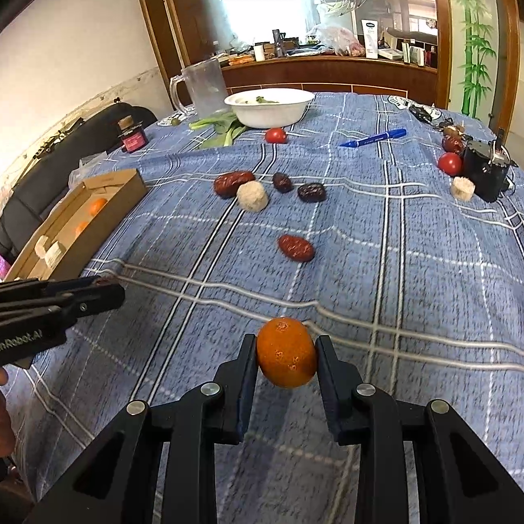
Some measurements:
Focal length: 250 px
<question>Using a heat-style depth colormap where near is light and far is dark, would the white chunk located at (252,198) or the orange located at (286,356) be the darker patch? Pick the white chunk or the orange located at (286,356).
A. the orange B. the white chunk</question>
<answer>B. the white chunk</answer>
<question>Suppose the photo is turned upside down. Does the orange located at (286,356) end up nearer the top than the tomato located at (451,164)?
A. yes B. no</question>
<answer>A. yes</answer>
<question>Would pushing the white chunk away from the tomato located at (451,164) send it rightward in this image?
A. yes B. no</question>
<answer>B. no</answer>
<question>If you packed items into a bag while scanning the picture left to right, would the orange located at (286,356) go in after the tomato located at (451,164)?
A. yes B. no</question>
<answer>B. no</answer>
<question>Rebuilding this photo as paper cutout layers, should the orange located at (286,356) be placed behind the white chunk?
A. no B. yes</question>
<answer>A. no</answer>
